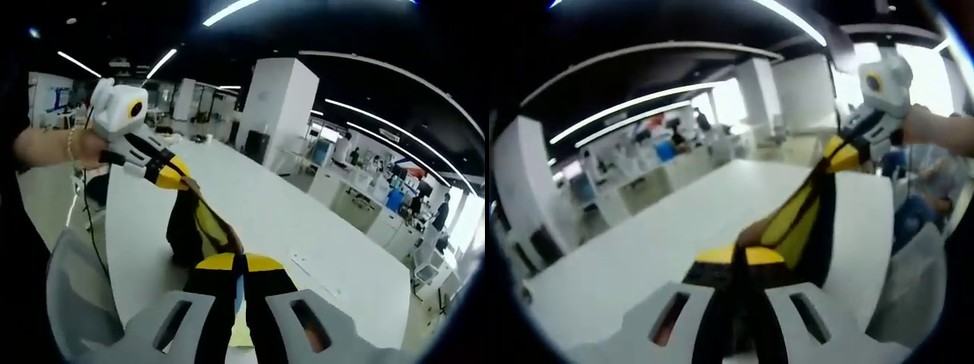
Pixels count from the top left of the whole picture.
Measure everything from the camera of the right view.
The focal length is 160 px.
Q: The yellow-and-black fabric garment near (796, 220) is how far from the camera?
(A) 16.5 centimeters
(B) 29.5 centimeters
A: A
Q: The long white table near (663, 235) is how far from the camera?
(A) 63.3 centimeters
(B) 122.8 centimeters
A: A
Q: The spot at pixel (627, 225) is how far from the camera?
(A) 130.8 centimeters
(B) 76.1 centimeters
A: B
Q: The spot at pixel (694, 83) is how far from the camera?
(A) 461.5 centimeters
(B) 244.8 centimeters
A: A
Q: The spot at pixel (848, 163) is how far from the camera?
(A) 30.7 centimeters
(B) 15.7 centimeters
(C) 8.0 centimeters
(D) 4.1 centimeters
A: B
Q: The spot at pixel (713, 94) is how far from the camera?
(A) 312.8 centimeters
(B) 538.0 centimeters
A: B
